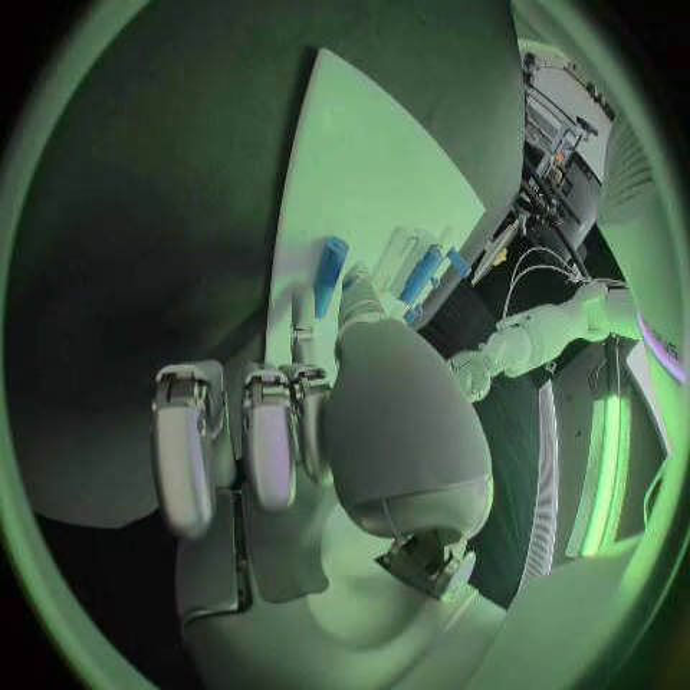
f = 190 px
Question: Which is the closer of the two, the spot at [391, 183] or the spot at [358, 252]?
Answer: spot at [391, 183]

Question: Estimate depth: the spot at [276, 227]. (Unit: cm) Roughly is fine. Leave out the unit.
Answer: 9

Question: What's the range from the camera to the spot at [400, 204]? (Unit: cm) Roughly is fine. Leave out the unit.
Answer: 14

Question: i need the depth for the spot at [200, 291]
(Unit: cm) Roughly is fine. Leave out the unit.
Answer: 8

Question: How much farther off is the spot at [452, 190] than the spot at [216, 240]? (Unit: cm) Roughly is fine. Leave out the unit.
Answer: 9

